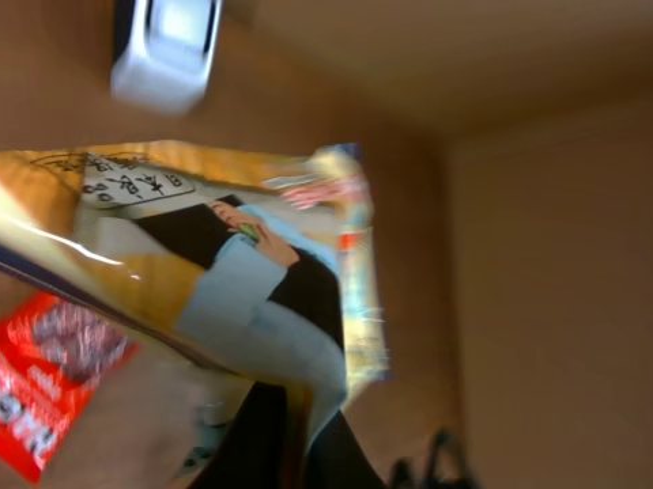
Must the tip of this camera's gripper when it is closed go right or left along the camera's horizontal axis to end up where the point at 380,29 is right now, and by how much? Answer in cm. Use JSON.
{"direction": "right", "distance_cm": 8.3}

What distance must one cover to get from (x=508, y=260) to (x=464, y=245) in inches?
3.88

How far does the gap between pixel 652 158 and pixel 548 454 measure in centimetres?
57.8

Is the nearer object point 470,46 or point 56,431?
point 56,431

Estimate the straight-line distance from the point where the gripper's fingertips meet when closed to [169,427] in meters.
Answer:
0.405

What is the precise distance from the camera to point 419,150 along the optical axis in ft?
3.175

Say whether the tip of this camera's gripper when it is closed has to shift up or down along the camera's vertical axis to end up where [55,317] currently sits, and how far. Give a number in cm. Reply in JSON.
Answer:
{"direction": "down", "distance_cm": 2.5}

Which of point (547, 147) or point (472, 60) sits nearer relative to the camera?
point (472, 60)

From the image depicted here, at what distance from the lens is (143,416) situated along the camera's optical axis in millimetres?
418

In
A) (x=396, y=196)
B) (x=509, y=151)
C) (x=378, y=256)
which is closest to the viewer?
(x=378, y=256)

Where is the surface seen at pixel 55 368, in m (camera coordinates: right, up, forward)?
(-0.219, -0.101, 0.338)

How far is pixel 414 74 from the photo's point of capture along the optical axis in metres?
0.747

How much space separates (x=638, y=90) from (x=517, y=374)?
0.575m

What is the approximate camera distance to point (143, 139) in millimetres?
454

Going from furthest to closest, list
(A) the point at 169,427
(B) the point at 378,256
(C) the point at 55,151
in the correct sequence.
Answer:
(B) the point at 378,256
(A) the point at 169,427
(C) the point at 55,151

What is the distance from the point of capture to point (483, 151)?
39.37 inches

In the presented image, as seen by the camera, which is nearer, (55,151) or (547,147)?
(55,151)

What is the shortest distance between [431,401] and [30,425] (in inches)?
28.21

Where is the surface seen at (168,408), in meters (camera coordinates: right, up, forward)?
(-0.162, -0.168, 0.439)

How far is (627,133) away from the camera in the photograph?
2.730 feet

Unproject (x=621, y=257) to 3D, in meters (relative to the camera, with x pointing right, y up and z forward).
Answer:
(0.527, -0.023, 0.829)

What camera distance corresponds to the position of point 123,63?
398 mm

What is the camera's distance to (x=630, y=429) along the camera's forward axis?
806mm

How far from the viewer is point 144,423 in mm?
419

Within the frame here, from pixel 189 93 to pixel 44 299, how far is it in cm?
24.9

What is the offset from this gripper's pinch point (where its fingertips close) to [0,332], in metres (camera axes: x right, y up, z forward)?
(-0.239, -0.033, 0.219)

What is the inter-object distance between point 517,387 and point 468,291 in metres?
0.216
